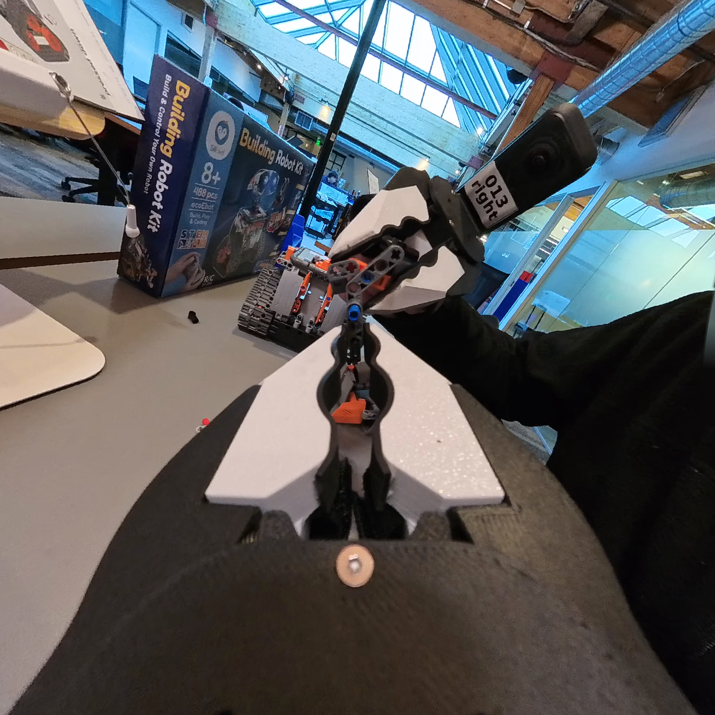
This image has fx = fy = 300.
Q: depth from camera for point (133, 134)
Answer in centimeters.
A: Approx. 190.3 cm.
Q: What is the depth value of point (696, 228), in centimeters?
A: Approx. 284.4 cm.
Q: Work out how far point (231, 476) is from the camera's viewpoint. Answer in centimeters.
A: Approx. 6.8 cm.
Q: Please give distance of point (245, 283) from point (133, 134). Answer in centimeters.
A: Approx. 225.0 cm.
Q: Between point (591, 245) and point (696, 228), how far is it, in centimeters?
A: Approx. 90.6 cm.
